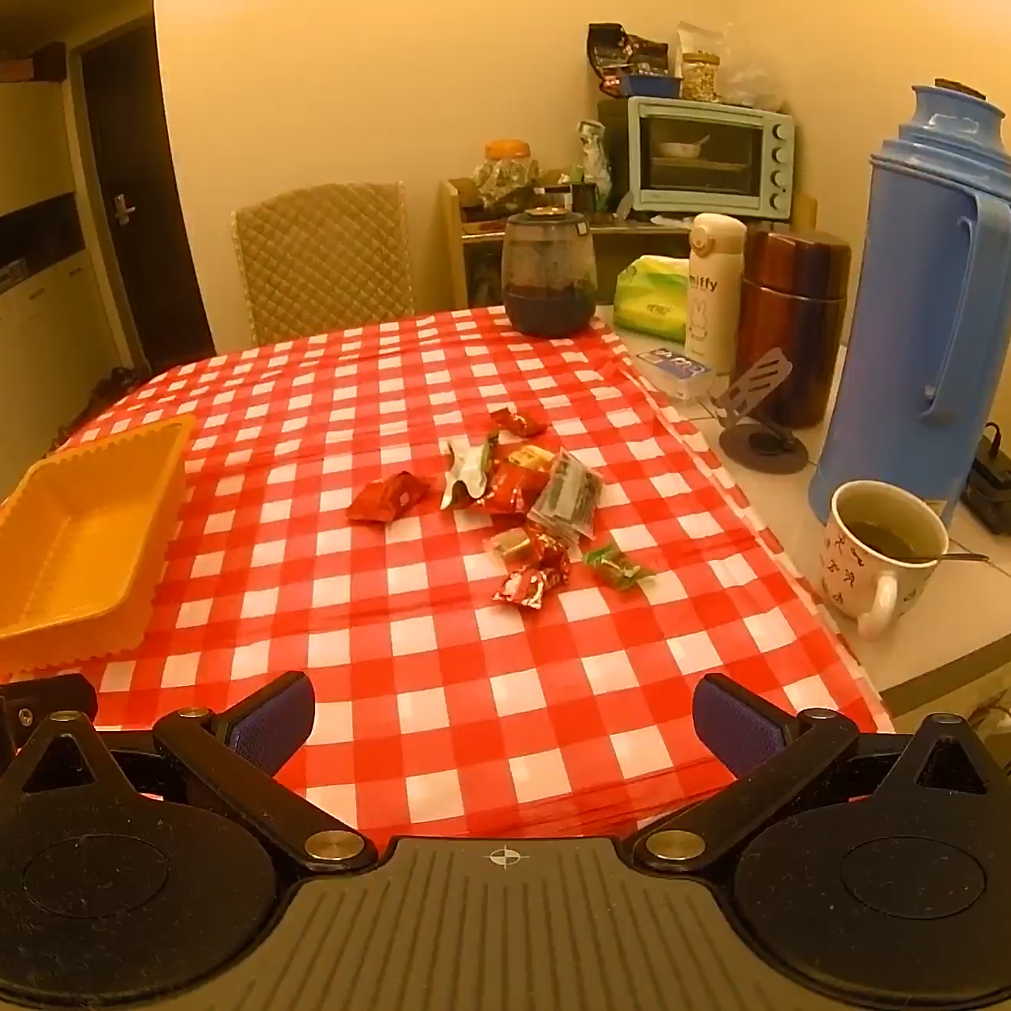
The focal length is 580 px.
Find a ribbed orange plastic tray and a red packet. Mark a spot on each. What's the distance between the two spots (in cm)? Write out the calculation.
Ribbed orange plastic tray: pixel (58, 588), depth ~ 41.5 cm
Red packet: pixel (390, 496), depth ~ 44.5 cm
Difference across the image ~ 32.9 cm
Depth difference = 44.5 - 41.5 = 3.0 cm
Distance = sqrt(difference across the image**2 + depth difference**2) = sqrt(32.9**2 + 3.0**2) = 33.0 cm
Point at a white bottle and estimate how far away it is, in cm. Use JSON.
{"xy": [715, 268], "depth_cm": 56.0}
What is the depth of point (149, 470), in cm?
50.4
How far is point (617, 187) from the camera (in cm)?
123.7
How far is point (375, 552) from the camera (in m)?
0.43
